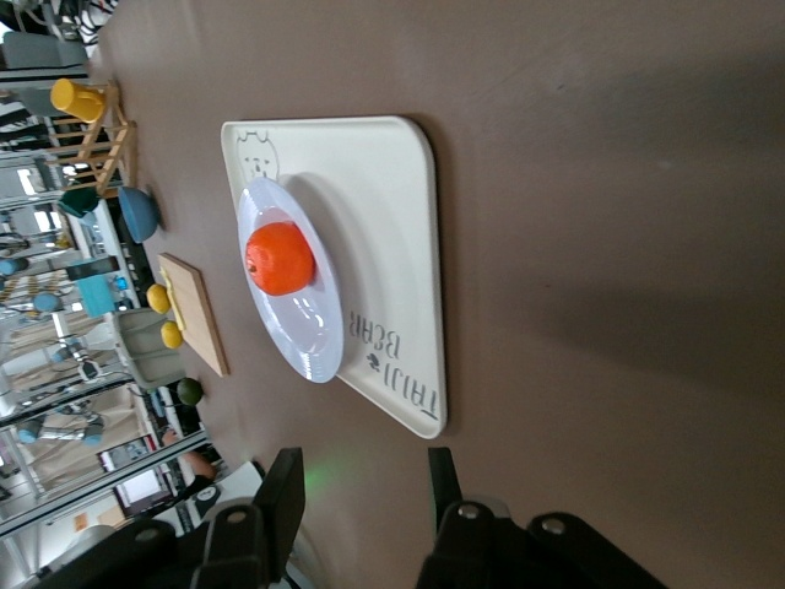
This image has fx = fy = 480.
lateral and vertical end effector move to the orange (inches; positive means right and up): [-3.9, +2.4]
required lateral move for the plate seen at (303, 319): left
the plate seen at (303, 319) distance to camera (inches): 21.4
